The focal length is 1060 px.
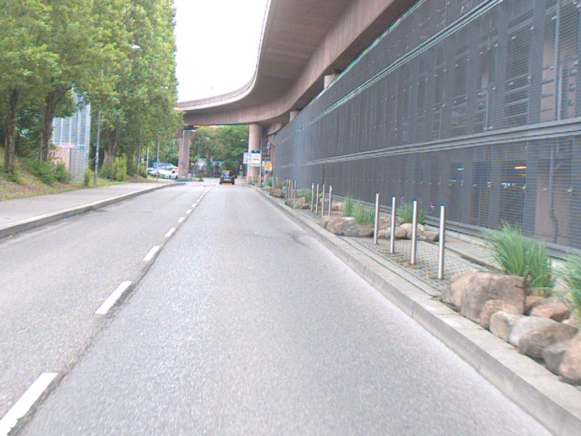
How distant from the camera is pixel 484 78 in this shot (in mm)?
21755

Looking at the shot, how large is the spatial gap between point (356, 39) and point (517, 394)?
46250 millimetres

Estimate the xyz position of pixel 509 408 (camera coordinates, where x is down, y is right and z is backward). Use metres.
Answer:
(1.19, 1.44, -7.14)

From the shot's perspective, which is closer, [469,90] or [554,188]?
[554,188]

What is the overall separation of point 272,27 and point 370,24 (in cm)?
2569

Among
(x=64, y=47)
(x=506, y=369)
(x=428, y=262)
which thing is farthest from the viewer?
(x=64, y=47)

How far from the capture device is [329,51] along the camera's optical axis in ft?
221

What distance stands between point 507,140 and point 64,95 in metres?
42.8

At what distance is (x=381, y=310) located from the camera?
11831mm

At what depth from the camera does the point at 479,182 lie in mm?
21961

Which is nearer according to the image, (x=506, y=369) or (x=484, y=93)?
(x=506, y=369)

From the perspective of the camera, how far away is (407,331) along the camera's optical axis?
1035 centimetres

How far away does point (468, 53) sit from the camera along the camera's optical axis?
23435 millimetres

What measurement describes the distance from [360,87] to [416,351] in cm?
3549

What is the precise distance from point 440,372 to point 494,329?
46.0 inches

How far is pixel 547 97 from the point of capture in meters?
17.4

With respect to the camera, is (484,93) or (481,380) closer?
(481,380)

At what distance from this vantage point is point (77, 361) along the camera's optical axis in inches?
334

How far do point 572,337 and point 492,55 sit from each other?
13758 millimetres

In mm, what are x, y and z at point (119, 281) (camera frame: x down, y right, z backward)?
(797, -2271, -14067)

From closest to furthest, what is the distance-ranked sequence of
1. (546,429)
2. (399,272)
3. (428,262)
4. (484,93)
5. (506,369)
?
1. (546,429)
2. (506,369)
3. (399,272)
4. (428,262)
5. (484,93)

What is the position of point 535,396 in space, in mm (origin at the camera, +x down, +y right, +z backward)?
(1121, 1616, -7146)

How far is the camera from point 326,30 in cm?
6942
